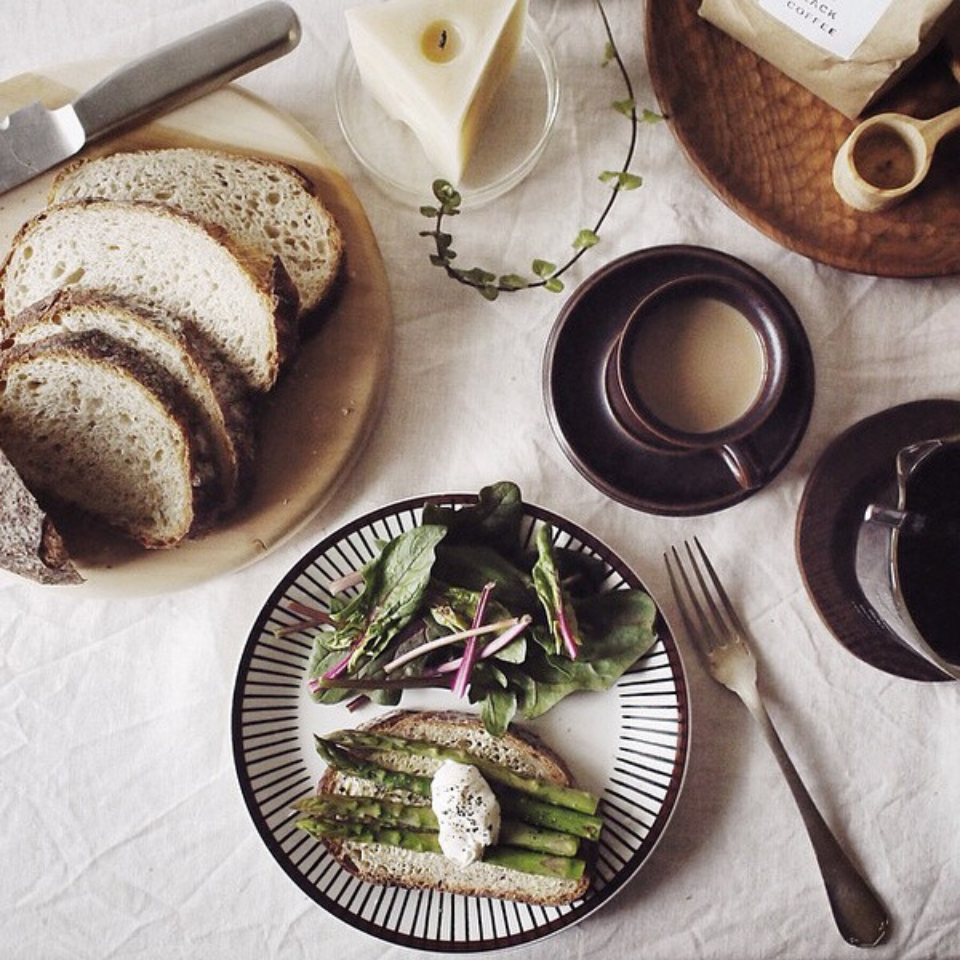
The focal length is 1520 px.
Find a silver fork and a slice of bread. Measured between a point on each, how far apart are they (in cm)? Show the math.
Silver fork: pixel (741, 679), depth ≈ 70.6 cm
Slice of bread: pixel (223, 202), depth ≈ 69.7 cm
Difference across the image ≈ 32.5 cm
Depth difference = 70.6 − 69.7 = 0.9 cm
Distance = √(difference across the image² + depth difference²) = √(32.5² + 0.9²) = 32.5 cm
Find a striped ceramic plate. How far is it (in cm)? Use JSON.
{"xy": [578, 728], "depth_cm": 69.9}
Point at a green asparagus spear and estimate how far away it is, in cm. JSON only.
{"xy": [434, 845], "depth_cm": 68.8}
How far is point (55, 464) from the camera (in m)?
0.69
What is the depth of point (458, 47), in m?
0.68
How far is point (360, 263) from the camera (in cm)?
70.6
